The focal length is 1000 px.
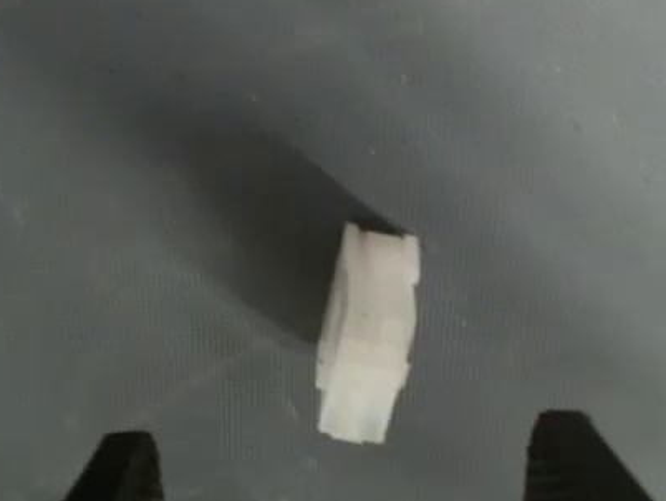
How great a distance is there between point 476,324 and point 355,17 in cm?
5.6

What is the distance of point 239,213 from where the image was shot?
16.3cm

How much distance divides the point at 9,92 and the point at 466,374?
0.089 metres

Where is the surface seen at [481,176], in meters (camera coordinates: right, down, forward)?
(0.023, -0.012, 0.159)

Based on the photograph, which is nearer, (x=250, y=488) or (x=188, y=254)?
(x=250, y=488)

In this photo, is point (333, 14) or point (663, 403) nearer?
point (333, 14)

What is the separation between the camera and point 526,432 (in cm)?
18.0

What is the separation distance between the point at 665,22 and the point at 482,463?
0.270ft

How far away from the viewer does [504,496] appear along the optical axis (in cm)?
18.6

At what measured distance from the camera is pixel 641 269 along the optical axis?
165mm

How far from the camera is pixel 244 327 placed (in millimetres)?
173

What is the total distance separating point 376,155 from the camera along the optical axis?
6.20 inches

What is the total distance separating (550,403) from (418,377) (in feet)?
0.076

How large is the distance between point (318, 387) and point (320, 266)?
2.0 cm

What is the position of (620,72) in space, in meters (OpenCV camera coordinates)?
(0.042, -0.026, 0.150)

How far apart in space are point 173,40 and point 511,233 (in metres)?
0.061

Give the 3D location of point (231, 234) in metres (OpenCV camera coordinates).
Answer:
(-0.017, -0.003, 0.165)

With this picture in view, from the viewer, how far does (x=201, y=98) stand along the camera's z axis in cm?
15.4

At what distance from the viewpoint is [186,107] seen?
6.10 inches

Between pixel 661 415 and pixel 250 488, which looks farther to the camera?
pixel 661 415

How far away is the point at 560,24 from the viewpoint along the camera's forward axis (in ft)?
0.483
